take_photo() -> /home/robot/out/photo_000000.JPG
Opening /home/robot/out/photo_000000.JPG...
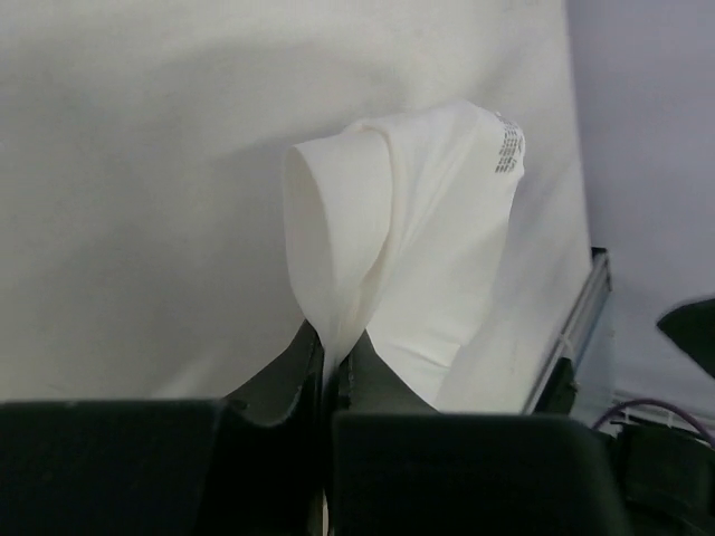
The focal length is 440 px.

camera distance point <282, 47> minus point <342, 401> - 107 mm
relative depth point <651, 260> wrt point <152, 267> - 410 mm
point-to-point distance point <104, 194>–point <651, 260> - 631 mm
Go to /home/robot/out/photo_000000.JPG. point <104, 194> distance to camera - 140 mm
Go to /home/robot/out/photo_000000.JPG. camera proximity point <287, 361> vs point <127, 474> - point <127, 474>
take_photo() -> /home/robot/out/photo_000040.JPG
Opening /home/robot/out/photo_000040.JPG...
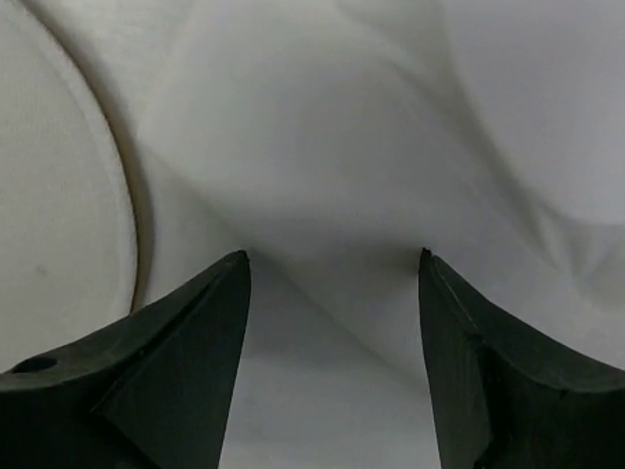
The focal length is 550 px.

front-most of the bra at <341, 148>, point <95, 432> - point <95, 432>
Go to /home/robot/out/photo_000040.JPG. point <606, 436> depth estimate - 45 mm
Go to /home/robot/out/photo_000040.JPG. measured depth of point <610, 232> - 172 mm
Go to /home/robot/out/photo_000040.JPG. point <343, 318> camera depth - 167 mm
